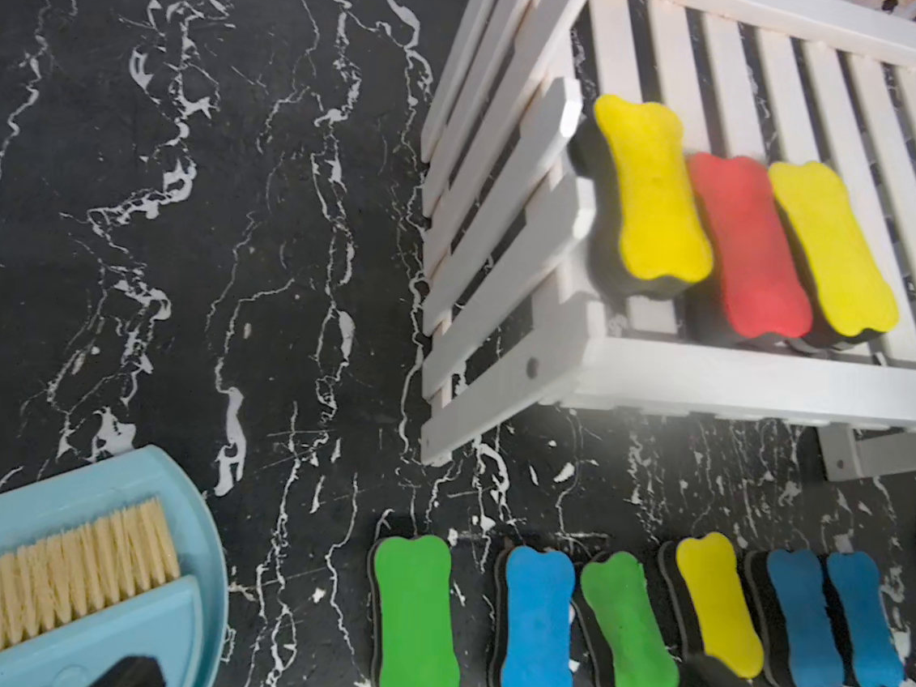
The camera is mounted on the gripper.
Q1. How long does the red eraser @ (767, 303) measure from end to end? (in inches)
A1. Approximately 2.6 in.

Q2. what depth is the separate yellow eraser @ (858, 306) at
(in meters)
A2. Approximately 0.200 m.

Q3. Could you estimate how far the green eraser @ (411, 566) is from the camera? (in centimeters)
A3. Approximately 26.5 cm.

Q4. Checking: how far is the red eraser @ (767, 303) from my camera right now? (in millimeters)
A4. Approximately 188 mm.

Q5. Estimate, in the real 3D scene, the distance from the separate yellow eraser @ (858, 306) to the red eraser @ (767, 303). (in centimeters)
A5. Approximately 4.3 cm.

